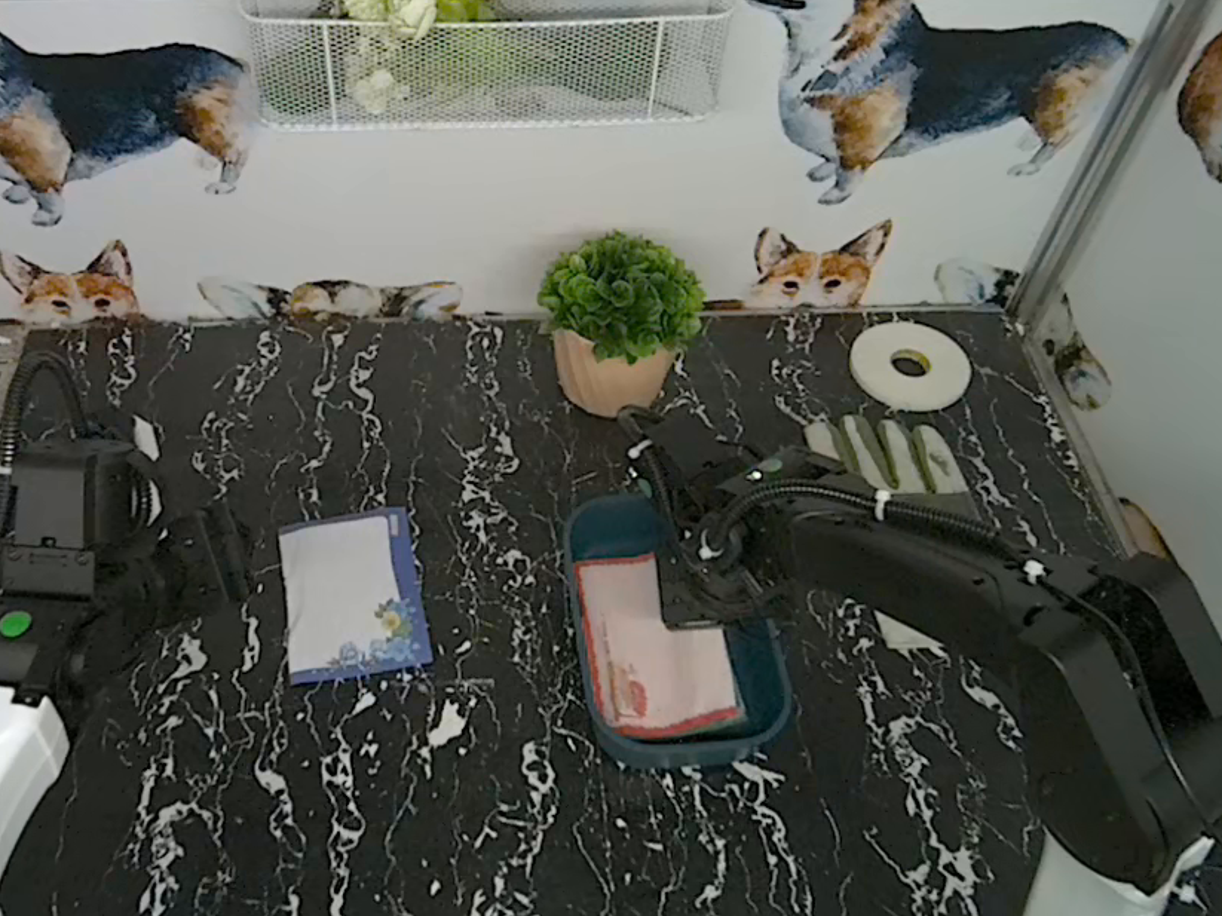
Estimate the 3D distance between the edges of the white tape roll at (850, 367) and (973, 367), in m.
0.13
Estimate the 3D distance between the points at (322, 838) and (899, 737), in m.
0.48
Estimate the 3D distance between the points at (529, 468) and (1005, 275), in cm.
60.1
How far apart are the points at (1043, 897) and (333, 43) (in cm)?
73.8
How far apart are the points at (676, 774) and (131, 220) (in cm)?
76.8
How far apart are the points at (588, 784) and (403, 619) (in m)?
0.22
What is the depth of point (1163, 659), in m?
0.53
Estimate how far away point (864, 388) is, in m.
1.17
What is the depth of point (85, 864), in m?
0.86
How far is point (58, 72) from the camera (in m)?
1.02
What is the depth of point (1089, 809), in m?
0.50
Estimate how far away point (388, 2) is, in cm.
84.6
